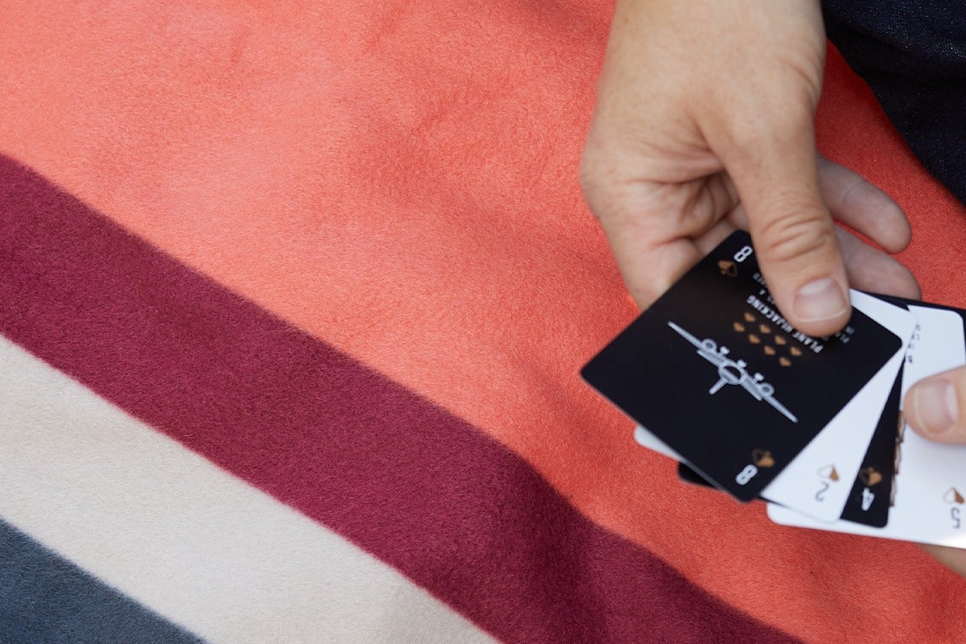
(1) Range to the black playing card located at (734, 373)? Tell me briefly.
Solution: Close to 593mm.
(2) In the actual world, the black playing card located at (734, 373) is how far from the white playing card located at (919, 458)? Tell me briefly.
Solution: That's roughly 65mm.
